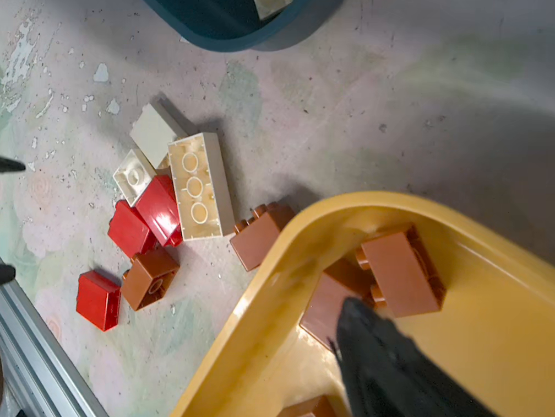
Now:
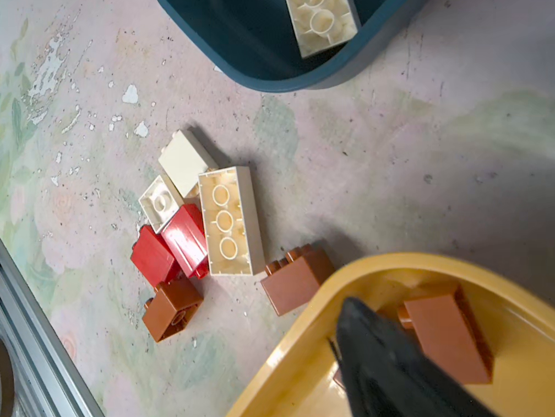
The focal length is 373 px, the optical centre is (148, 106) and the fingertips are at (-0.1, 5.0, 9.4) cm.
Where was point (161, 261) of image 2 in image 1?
[137, 234]
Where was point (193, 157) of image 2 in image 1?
[162, 128]
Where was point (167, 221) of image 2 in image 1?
[141, 194]
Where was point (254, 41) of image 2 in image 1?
[216, 9]
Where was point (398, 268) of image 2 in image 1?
[354, 207]
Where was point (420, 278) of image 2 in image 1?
[378, 222]
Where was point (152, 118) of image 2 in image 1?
[123, 94]
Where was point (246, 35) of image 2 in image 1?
[208, 3]
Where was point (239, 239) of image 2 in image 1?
[208, 203]
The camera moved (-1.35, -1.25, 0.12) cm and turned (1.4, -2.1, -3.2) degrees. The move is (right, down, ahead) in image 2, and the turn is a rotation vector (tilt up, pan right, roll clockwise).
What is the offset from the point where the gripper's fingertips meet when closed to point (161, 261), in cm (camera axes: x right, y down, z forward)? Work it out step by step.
In image 1: (137, 234)
Lens distortion: small, but non-square pixels can throw off triangulation
Depth by eye: about 28.8 cm
Right of the camera: about 0.9 cm
Down from the camera: about 11.2 cm
From the fingertips = (right, down, depth) - fingertips = (0.9, 11.2, 28.8) - (-0.1, 5.0, 9.4) = (1.0, 6.2, 19.4) cm
Would the fingertips close on that exact spot? no
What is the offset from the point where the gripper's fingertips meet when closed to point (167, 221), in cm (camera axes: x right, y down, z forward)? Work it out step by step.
In image 1: (141, 194)
Lens distortion: small, but non-square pixels can throw off triangulation
Depth by eye: about 29.0 cm
Right of the camera: about 1.4 cm
Down from the camera: about 8.3 cm
From the fingertips = (right, down, depth) - fingertips = (1.4, 8.3, 29.0) - (-0.1, 5.0, 9.4) = (1.5, 3.3, 19.6) cm
Would the fingertips close on that exact spot? no
